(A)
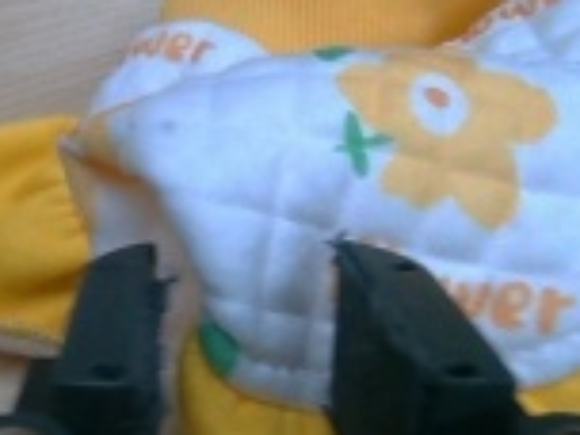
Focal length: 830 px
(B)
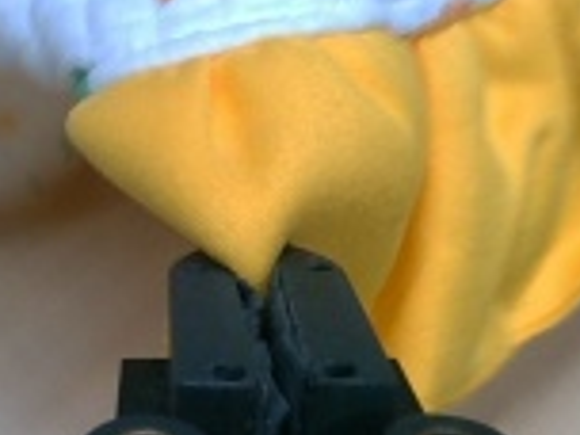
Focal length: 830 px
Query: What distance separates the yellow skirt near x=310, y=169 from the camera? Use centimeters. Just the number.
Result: 11.6
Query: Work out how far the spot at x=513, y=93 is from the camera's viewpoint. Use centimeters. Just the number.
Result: 17.4
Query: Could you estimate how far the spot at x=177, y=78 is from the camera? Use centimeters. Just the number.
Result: 12.5
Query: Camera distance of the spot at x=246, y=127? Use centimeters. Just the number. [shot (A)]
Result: 10.1
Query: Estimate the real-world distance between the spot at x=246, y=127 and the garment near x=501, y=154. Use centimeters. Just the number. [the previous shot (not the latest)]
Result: 3.1
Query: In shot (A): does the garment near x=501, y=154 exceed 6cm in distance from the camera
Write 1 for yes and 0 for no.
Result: 1
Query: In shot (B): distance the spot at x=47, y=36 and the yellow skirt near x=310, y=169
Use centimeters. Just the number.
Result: 6.2
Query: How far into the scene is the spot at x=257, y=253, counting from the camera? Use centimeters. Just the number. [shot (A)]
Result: 10.0
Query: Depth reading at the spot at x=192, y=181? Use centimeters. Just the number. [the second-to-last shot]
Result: 10.0
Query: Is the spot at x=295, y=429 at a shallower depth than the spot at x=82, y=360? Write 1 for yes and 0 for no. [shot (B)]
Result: 1
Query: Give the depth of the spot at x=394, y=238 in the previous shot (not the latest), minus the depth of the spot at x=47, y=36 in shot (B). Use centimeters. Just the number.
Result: -4.5
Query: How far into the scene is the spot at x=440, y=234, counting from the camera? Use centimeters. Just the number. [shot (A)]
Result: 10.3
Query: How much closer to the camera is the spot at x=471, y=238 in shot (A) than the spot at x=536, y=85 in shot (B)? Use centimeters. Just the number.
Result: 7.3
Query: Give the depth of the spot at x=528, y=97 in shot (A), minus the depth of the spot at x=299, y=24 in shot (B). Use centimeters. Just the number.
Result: -3.2
